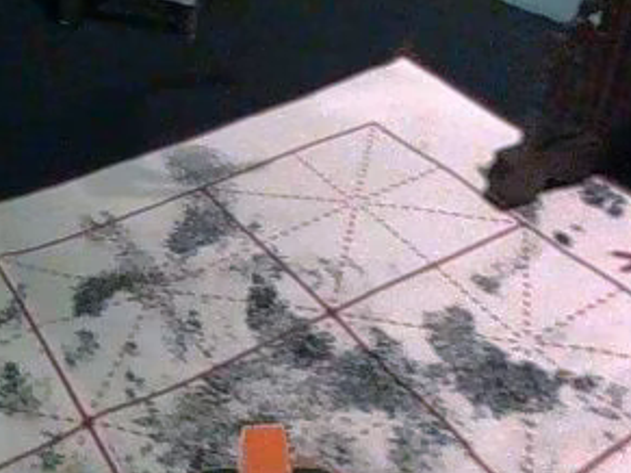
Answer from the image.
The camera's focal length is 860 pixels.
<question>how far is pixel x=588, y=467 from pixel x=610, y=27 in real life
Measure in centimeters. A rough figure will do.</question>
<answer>~17 centimeters</answer>
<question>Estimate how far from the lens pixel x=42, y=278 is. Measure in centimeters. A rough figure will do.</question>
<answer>~33 centimeters</answer>
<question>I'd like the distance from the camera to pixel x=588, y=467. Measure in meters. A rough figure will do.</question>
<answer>~0.27 meters</answer>
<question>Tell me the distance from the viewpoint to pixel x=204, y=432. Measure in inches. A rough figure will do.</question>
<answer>~11 inches</answer>
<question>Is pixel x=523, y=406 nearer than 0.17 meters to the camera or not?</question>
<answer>No</answer>
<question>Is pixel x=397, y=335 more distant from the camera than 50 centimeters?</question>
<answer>No</answer>
